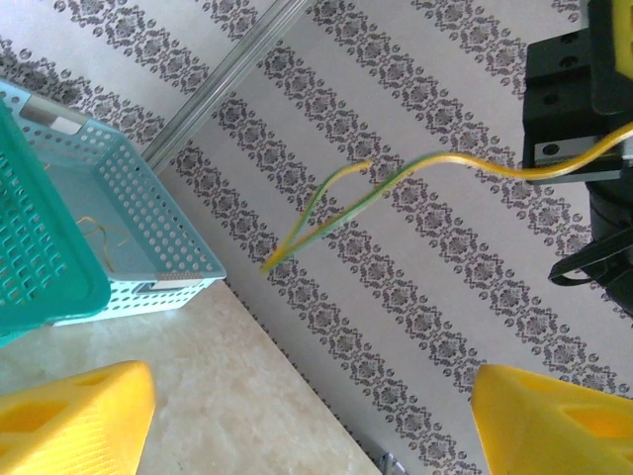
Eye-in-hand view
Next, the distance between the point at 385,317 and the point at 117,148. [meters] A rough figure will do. I get 0.52 m.
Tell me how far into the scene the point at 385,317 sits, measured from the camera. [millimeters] It's roughly 696 mm from the lens.
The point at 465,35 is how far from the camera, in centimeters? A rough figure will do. The point at 465,35 sits about 66 cm away.
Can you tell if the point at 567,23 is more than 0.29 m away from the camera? Yep
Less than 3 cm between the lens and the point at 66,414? Nope
